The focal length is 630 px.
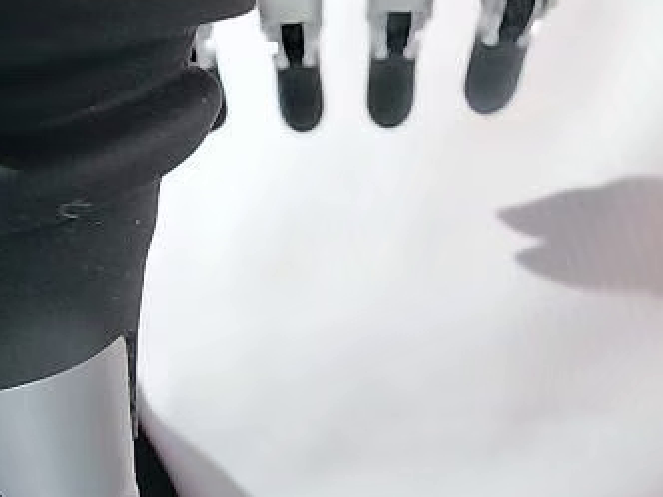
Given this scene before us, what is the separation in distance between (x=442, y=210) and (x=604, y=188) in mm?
58

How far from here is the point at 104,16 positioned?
0.052 m

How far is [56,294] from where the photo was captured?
0.062m

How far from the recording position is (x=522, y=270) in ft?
0.796

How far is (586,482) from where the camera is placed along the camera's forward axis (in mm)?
282

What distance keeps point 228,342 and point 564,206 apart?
0.465 feet

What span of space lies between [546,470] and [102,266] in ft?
0.856

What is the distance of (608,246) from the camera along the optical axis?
0.782 feet

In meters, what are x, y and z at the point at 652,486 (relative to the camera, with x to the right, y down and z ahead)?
(0.145, 0.108, 0.287)

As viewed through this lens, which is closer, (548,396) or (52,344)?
(52,344)

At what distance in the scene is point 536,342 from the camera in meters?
0.249

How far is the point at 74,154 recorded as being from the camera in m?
0.056

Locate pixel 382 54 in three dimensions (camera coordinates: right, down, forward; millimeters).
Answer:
(12, -47, 157)

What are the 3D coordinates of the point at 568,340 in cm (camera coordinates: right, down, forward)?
(9.2, 3.6, 24.8)

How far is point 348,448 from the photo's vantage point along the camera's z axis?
271 millimetres

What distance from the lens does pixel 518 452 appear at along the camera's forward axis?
0.271 meters

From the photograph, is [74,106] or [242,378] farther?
[242,378]

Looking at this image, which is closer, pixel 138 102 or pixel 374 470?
pixel 138 102

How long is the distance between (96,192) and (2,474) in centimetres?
3.7

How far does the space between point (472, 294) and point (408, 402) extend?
0.177 feet
